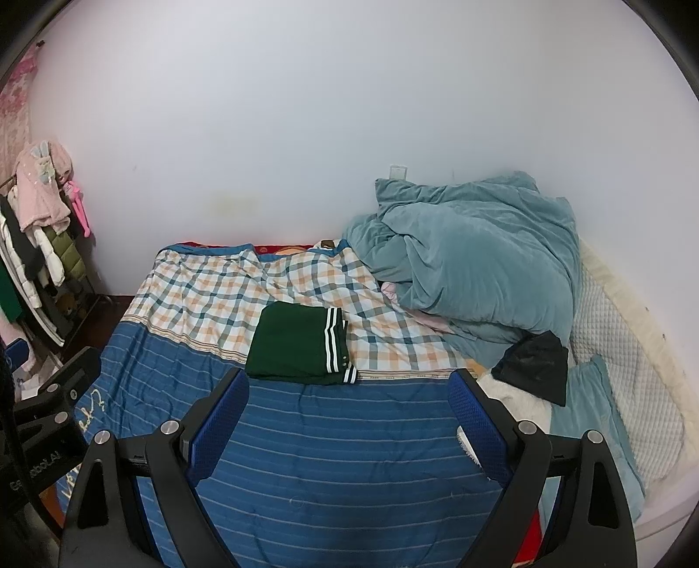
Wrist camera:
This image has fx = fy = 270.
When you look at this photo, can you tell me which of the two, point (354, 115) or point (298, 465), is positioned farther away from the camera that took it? Point (354, 115)
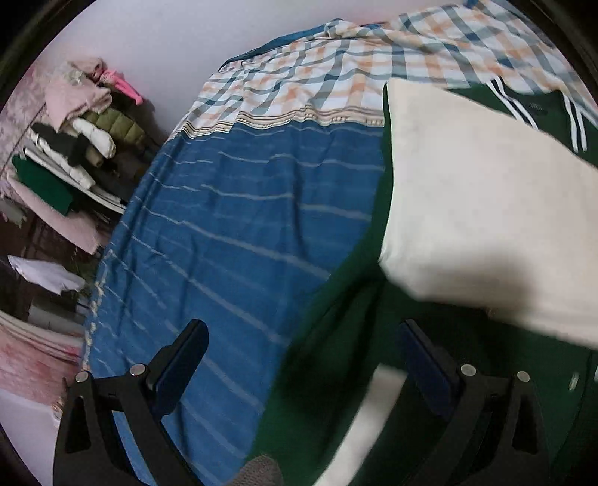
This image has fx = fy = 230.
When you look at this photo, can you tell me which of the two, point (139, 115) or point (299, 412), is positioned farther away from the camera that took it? Point (139, 115)
